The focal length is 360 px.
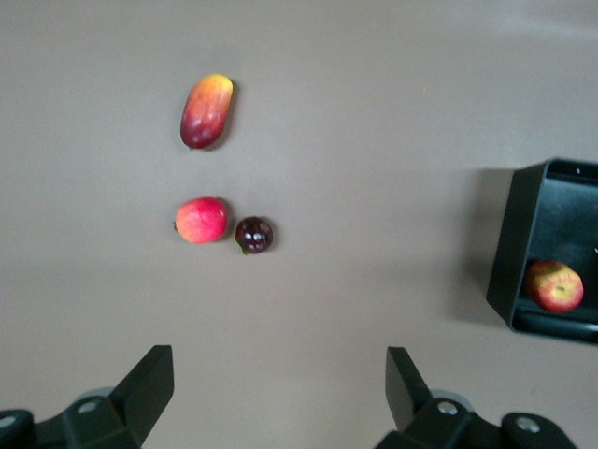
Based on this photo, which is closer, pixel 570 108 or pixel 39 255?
pixel 570 108

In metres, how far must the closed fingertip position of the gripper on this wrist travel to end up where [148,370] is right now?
0.06

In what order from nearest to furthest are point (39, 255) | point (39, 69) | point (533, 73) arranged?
point (533, 73) → point (39, 69) → point (39, 255)

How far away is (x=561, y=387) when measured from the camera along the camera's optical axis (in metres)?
0.60

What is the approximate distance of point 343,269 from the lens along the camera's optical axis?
0.60 metres

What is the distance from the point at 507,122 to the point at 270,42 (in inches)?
15.40

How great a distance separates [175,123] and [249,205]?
18.4cm

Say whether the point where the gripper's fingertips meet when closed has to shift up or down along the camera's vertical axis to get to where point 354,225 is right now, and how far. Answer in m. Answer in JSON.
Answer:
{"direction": "up", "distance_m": 0.067}

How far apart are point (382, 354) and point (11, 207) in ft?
2.32

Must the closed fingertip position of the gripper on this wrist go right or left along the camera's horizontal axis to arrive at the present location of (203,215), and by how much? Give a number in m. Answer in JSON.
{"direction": "left", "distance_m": 0.139}

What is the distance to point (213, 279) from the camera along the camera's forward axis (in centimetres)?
62.8

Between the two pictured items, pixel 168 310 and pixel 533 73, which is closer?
pixel 533 73

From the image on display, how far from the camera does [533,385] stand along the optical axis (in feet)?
1.97

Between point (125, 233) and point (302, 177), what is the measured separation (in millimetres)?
326

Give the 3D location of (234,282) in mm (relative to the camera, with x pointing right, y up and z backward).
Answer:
(-117, -92, -626)

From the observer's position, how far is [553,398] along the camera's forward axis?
0.60 metres

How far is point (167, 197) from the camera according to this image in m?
0.62

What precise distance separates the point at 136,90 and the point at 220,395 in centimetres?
55.1

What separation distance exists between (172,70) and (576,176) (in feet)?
2.16

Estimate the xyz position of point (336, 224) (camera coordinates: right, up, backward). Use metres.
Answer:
(0.057, 0.007, -0.597)

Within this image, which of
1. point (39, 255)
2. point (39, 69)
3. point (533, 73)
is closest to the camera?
point (533, 73)

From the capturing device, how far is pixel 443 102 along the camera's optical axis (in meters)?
0.56

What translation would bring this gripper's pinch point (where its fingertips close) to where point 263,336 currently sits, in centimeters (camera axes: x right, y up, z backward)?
(-5.8, -12.6, -46.9)

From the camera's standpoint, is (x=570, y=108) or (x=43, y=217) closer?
(x=570, y=108)

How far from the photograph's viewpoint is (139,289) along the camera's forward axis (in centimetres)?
64.3

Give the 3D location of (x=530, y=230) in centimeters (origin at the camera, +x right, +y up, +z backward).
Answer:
(30.4, -0.3, -47.8)

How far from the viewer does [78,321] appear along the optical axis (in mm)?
662
